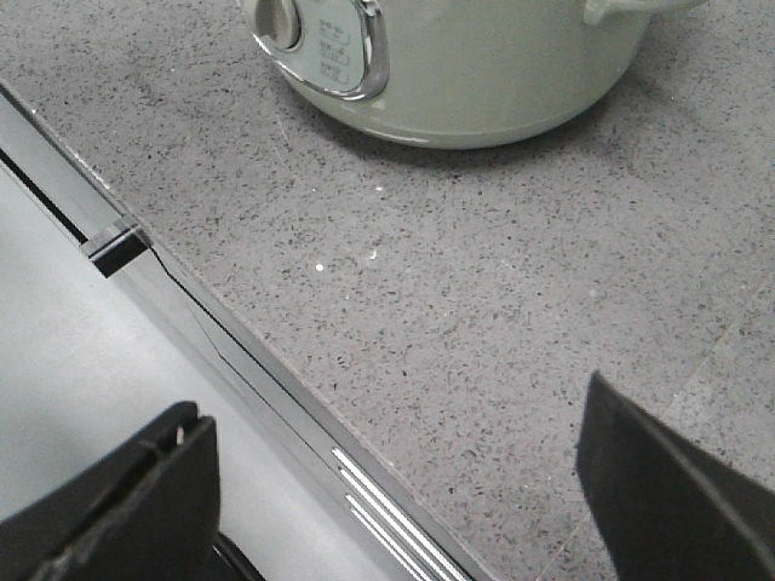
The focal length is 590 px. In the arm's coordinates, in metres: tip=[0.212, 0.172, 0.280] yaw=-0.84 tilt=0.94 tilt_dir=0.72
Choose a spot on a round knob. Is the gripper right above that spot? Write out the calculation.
Round knob: at (275, 21)
Going straight down, the gripper lands at: (395, 564)
Offset right in the image ≈ -0.055 m
Offset up in the image ≈ 0.234 m
Image right, in the arm's axes = (cos(yaw), sin(yaw)) = (cos(-0.84), sin(-0.84)) = (0.667, -0.745)
Image up, in the arm's axes = (-sin(yaw), cos(yaw)) = (0.745, 0.667)
Move = offset right * image right + offset up * image up = -0.055 * (0.667, -0.745) + 0.234 * (0.745, 0.667) = (0.138, 0.197) m
Goal = tip + move = (0.212, 0.172) + (0.138, 0.197) = (0.350, 0.369) m
Length of the move = sqrt(0.138^2 + 0.197^2) = 0.241 m
Lined up (within 0.02 m)? 0.241 >= 0.02, so no
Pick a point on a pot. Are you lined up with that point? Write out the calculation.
Pot: at (426, 73)
Going straight down, the gripper lands at: (395, 564)
Offset right in the image ≈ 0.019 m
Offset up in the image ≈ 0.205 m
Image right, in the arm's axes = (cos(yaw), sin(yaw)) = (cos(-0.84), sin(-0.84)) = (0.667, -0.745)
Image up, in the arm's axes = (-sin(yaw), cos(yaw)) = (0.745, 0.667)
Move = offset right * image right + offset up * image up = 0.019 * (0.667, -0.745) + 0.205 * (0.745, 0.667) = (0.165, 0.123) m
Goal = tip + move = (0.212, 0.172) + (0.165, 0.123) = (0.377, 0.295) m
Length of the move = sqrt(0.165^2 + 0.123^2) = 0.206 m
Lined up (within 0.02 m)? 0.206 >= 0.02, so no
